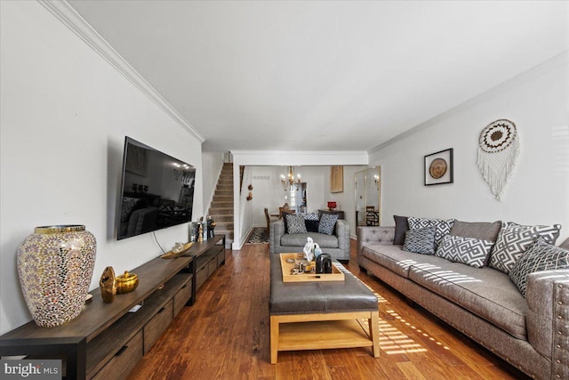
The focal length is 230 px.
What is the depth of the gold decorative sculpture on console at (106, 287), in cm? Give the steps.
Opposite edges: (107, 266), (108, 303)
Physical size ≈ 22.5 cm
Size in the image = √((108 - 107)² + (303 - 266)²) = 37 px
Depth = focal length × physical size / size in the image = 230 × 22.5 / 37 = 139.9 cm
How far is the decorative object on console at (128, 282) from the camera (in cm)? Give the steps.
Opposite edges: (115, 282), (138, 282)
Physical size ≈ 15.8 cm
Size in the image = 138 - 115 = 23 px
Depth = focal length × physical size / size in the image = 230 × 15.8 / 23 = 158.0 cm
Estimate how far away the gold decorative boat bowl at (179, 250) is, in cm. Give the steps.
Opposite edges: (160, 257), (194, 242)
Physical size ≈ 40.5 cm
Size in the image = √((194 - 160)² + (257 - 242)²) = 37 px
Depth = focal length × physical size / size in the image = 230 × 40.5 / 37 = 251.8 cm
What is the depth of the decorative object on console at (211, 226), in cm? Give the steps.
Opposite edges: (210, 215), (211, 238)
Physical size ≈ 37.8 cm
Size in the image = √((211 - 210)² + (238 - 215)²) = 23 px
Depth = focal length × physical size / size in the image = 230 × 37.8 / 23 = 378.0 cm
